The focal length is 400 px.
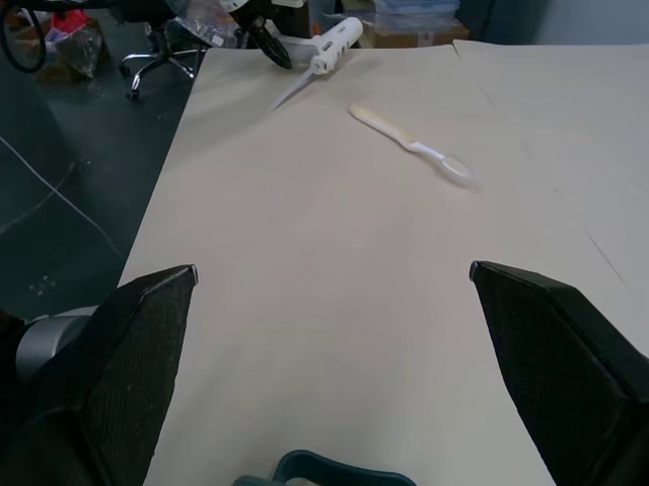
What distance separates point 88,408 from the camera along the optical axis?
5.5 cm

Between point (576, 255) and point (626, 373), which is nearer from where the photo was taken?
point (626, 373)

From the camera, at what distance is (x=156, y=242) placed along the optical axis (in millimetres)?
334

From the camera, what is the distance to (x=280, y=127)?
46.0 centimetres

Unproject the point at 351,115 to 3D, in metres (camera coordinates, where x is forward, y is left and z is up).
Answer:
(0.477, -0.039, 0.149)

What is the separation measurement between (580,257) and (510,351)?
0.287 meters

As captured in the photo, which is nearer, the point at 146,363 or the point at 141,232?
the point at 146,363

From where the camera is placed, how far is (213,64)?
558 mm

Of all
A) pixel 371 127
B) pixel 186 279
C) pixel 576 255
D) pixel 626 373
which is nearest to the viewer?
pixel 626 373

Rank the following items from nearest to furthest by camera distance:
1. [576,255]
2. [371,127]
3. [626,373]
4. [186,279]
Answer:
[626,373] < [186,279] < [576,255] < [371,127]

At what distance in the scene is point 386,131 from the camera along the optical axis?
441 millimetres

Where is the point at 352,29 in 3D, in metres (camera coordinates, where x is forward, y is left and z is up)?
(0.540, -0.046, 0.286)

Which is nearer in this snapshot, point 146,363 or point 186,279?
point 146,363

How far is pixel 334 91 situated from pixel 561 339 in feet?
1.639

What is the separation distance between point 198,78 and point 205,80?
0.011m

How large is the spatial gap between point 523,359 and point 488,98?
20.41 inches

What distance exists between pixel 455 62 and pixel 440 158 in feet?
0.952

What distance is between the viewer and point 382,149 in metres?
0.423

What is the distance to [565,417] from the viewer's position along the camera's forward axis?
0.219ft

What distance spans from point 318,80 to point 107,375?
53.3cm

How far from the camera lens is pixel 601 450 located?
0.195ft

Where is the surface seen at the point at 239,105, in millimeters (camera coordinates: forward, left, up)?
(494, 97, 167)

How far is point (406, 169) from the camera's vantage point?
0.397m
